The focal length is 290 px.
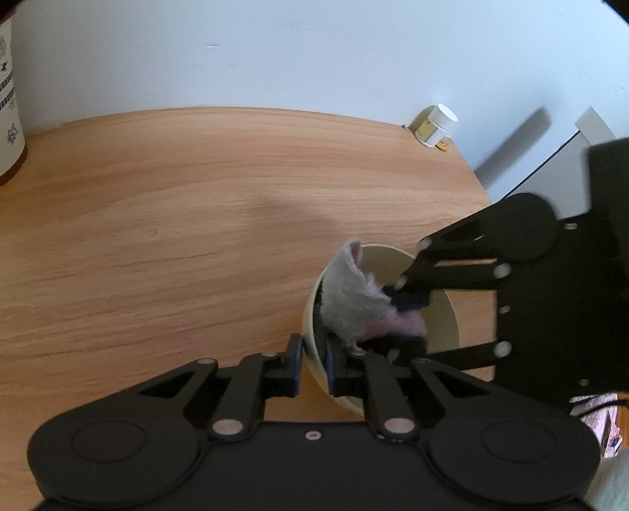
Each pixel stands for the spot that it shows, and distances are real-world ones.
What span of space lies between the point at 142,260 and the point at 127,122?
170 millimetres

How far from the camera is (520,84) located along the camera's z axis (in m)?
0.358

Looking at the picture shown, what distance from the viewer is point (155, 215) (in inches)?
8.57

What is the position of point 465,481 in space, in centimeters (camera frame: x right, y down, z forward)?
(2.7, 3.9, 3.7)

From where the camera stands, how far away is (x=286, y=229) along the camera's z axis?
26.3 centimetres

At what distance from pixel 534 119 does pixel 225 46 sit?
0.645 m

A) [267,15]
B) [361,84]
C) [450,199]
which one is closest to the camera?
[267,15]

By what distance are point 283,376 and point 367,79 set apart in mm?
368

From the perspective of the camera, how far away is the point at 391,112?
0.397m

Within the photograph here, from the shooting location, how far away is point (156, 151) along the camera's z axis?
241 millimetres

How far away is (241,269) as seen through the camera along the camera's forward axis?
230mm

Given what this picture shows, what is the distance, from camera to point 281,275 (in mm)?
242

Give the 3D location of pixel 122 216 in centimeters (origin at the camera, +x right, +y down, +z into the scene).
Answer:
(-16.1, -4.1, 20.5)

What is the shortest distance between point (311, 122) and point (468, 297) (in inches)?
11.53

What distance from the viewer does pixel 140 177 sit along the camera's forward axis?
0.736ft

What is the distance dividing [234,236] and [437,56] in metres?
0.352

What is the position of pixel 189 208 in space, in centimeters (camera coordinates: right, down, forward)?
(-10.9, -4.9, 23.3)

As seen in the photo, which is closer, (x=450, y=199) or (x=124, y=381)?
(x=124, y=381)

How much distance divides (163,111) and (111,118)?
0.062m

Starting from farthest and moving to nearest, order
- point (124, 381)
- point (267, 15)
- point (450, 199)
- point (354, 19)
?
1. point (450, 199)
2. point (354, 19)
3. point (267, 15)
4. point (124, 381)

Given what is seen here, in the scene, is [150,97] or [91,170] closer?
[91,170]

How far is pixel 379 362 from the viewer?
9.4 centimetres
